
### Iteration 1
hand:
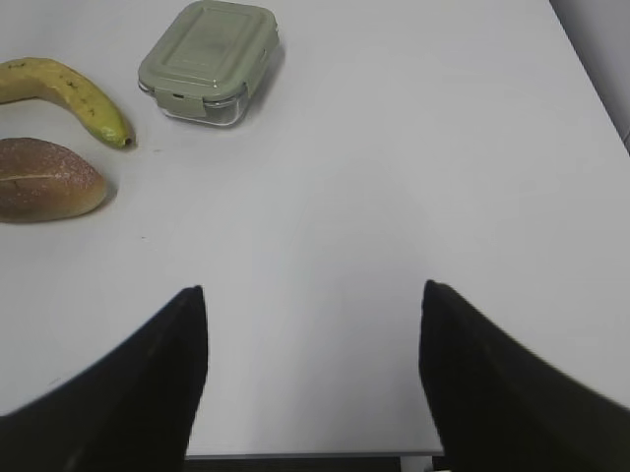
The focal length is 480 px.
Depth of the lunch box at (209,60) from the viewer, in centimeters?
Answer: 44.4 cm.
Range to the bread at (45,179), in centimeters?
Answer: 37.8 cm.
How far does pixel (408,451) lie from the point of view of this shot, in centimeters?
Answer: 31.1 cm.
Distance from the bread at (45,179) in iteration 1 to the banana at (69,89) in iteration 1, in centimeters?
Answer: 12.5 cm.
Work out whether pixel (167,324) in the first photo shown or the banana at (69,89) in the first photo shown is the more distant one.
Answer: The banana at (69,89) in the first photo shown.

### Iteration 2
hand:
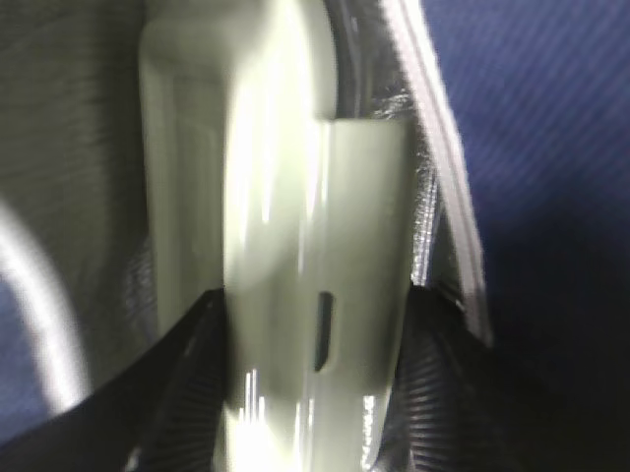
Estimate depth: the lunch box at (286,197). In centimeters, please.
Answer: 8.7 cm.
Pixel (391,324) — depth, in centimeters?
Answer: 9.5 cm.
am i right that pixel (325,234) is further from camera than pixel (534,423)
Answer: Yes.
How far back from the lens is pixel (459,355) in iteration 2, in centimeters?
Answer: 8.4 cm.
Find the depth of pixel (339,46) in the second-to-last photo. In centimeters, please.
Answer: 54.9 cm.

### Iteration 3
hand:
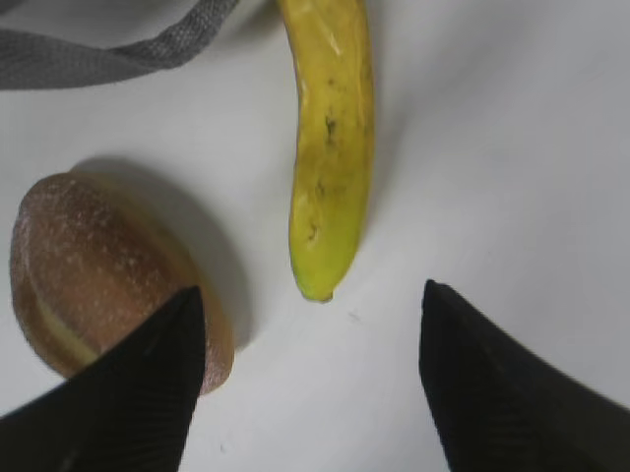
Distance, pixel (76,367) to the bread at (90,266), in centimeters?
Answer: 4.4 cm.

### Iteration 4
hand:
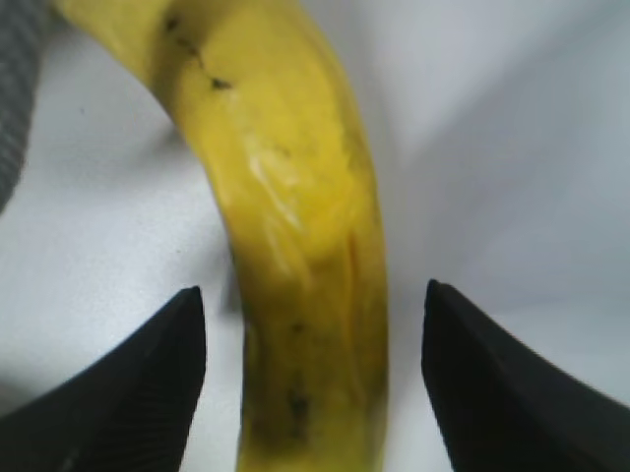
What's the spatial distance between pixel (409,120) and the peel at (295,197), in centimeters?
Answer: 5.3 cm.
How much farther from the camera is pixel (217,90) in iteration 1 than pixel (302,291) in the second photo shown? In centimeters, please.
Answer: 33.5 cm.
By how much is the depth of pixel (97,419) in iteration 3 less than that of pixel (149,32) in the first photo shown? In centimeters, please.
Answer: 50.0 cm.
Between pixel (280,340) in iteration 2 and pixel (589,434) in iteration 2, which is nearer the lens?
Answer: Pixel (589,434) in iteration 2.
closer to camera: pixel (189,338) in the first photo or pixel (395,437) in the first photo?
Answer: Pixel (189,338) in the first photo.
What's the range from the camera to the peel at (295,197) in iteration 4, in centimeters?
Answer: 9.0 cm.
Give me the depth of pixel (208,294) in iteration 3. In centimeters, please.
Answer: 21.4 cm.
